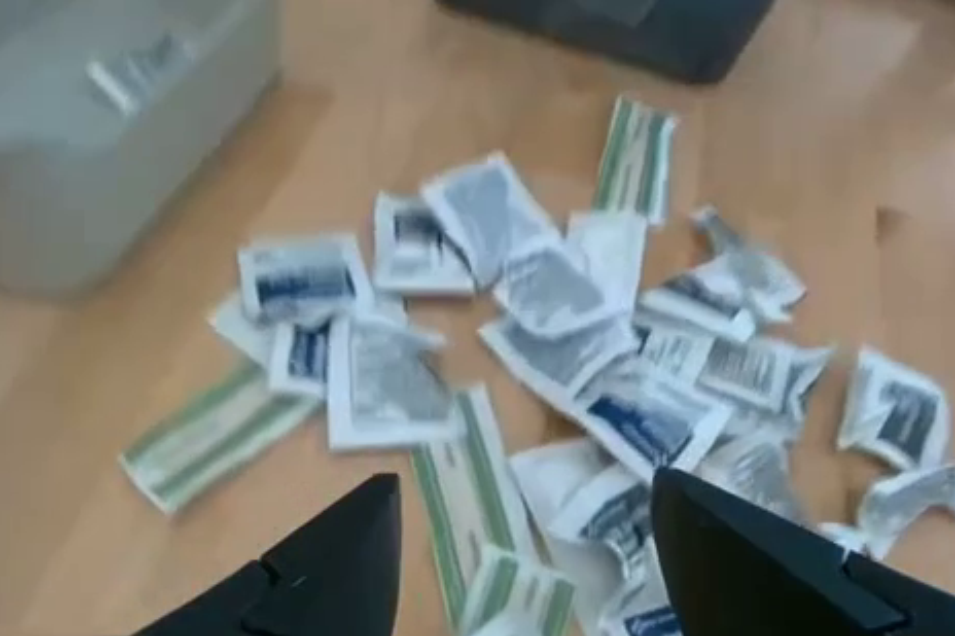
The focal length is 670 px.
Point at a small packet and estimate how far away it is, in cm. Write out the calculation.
Pixel: (305, 285)
Endpoints: (241, 287), (365, 274)
Apparent size = √((365 − 241)² + (287 − 274)²) = 125 px
True size ≈ 4.9 cm
Depth = focal length × true size / apparent size = 670 × 4.9 / 125 = 26.3 cm
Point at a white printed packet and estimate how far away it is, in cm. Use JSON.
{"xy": [420, 268], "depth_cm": 27.3}
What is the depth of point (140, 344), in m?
0.248
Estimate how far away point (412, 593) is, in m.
0.214
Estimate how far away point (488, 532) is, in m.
0.226
